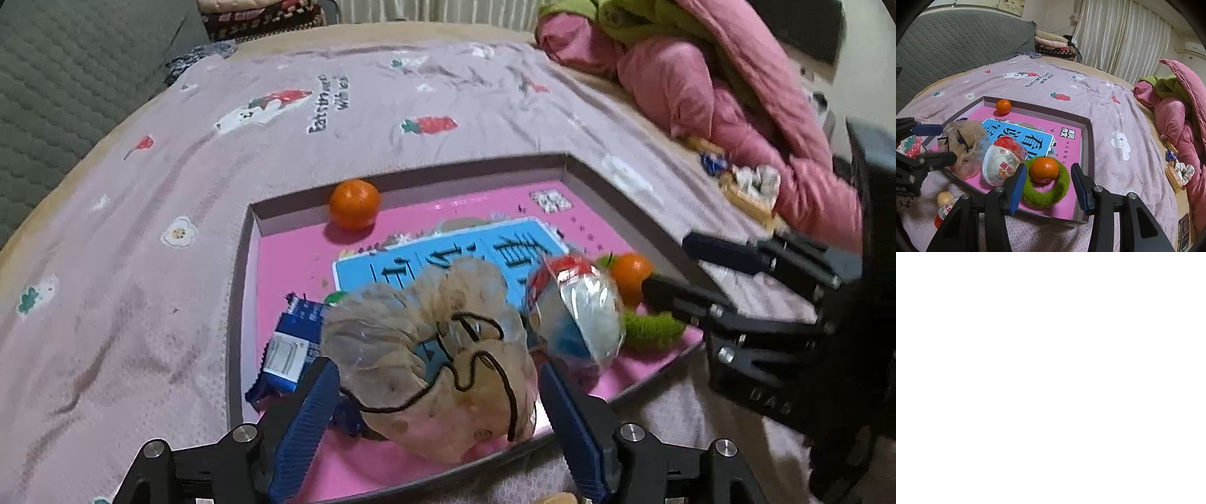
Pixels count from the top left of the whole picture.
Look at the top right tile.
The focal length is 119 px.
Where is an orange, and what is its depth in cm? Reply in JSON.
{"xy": [1044, 170], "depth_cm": 14.2}
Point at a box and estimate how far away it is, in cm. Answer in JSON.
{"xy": [1086, 139], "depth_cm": 23.5}
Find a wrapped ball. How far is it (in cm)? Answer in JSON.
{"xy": [1003, 159], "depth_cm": 12.9}
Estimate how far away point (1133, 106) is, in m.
0.45
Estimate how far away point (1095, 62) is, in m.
2.12
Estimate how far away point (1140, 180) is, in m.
0.18
